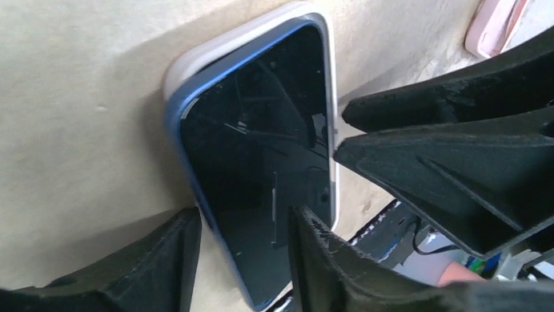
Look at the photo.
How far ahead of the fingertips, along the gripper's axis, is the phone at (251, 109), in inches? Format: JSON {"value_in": 0.5}
